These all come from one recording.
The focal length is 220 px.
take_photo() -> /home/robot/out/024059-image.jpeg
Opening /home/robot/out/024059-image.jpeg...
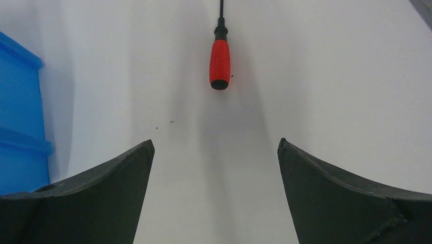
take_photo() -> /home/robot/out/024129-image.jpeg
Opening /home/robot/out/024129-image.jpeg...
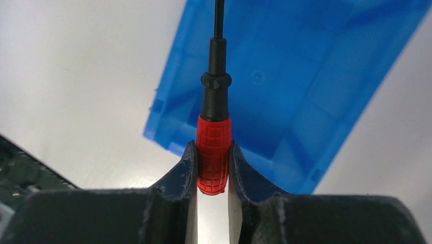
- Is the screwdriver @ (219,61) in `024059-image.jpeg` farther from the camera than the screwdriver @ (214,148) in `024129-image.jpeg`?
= yep
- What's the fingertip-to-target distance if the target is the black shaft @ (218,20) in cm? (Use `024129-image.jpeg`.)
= 7.9
